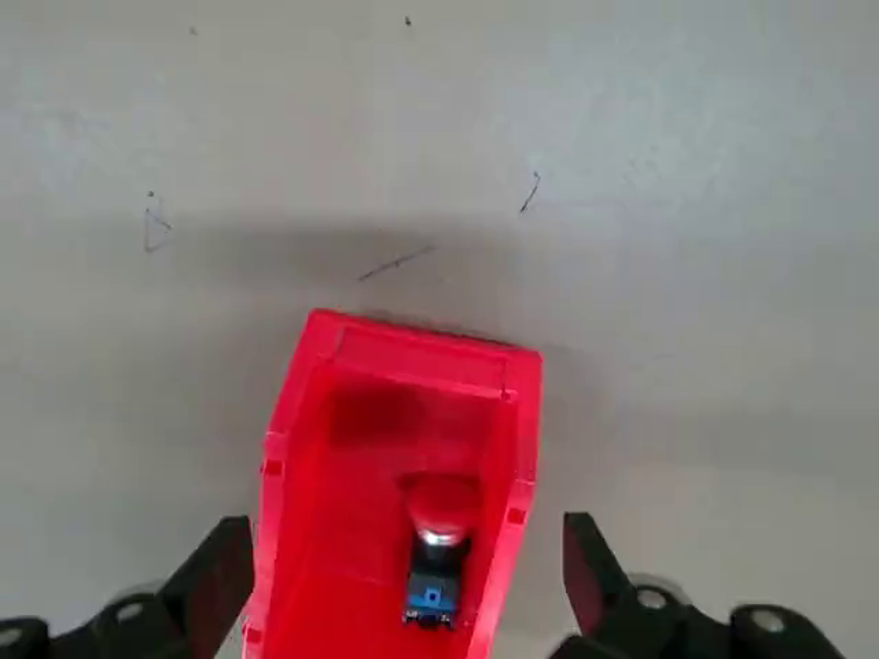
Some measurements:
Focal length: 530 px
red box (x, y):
[344, 453]
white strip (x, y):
not in view
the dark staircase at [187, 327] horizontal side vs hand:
can't see any dark staircase
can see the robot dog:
nope
